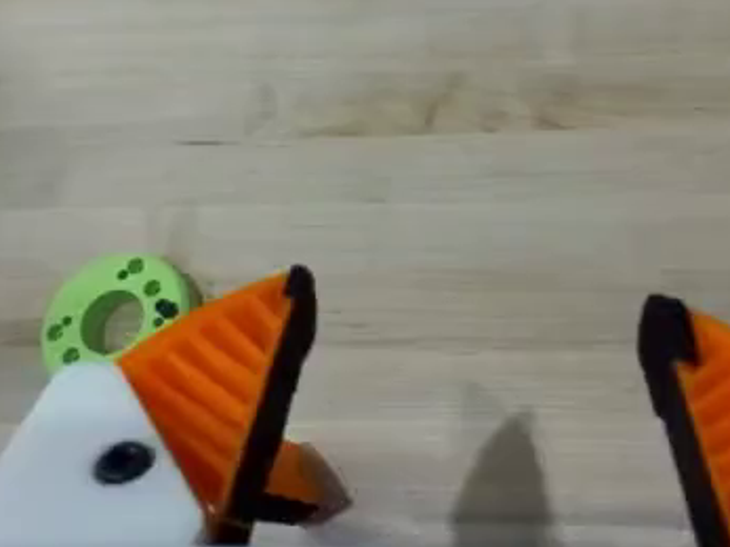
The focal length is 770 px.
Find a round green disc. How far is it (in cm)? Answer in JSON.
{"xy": [125, 280], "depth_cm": 44.5}
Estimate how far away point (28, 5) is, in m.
0.565
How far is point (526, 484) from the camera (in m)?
0.390
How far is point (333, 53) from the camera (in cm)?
50.8
